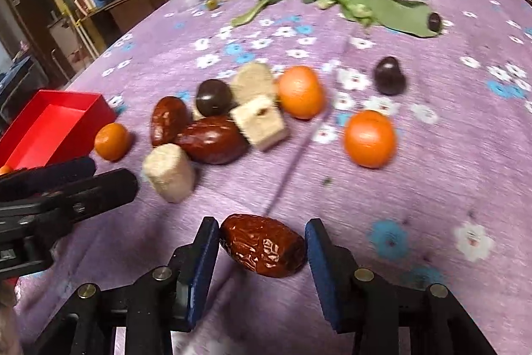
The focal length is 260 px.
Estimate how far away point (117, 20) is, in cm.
139.3
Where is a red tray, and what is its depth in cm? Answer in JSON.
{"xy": [58, 125], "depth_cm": 28.1}
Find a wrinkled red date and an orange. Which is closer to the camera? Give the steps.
Wrinkled red date: at (262, 244), depth ~ 10.7 cm
Orange: at (370, 142), depth ~ 12.9 cm
Compare the depths: 10.7 < 12.9
Closer to the camera: wrinkled red date
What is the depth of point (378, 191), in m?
0.133
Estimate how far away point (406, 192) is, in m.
0.128
